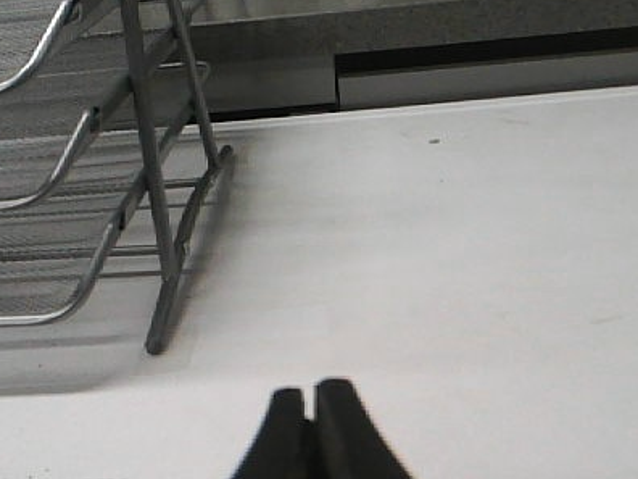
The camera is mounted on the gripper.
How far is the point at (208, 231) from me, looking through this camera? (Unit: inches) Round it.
Estimated at 22 in.
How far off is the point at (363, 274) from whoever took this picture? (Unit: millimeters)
Close to 493 mm.
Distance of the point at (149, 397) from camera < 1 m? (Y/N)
Y
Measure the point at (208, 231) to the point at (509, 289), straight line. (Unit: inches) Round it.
~9 in
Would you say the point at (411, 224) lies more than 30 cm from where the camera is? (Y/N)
Y
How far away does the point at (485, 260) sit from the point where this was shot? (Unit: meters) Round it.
Roughly 0.49 m from the viewpoint.
